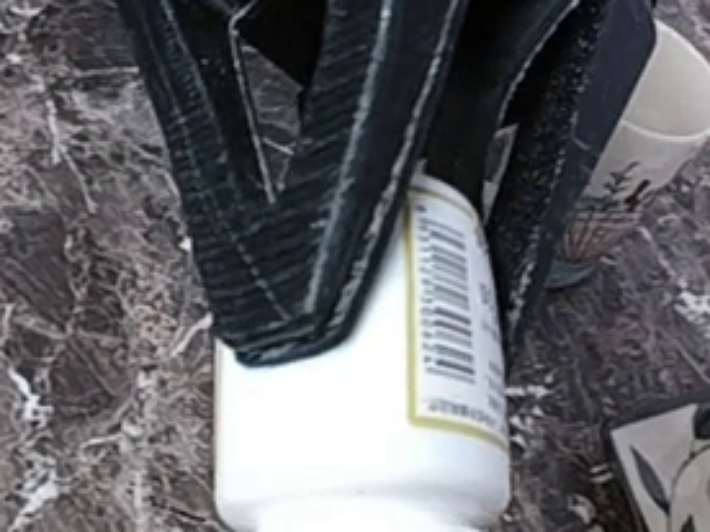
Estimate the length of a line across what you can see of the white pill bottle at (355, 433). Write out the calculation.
Physical size ≈ 3.2 cm
Opposite edges: (214, 433), (508, 433)
Size in the image = 508 - 214 = 294 px
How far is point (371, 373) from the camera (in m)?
0.088
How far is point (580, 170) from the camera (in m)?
0.127
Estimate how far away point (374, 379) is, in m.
0.087
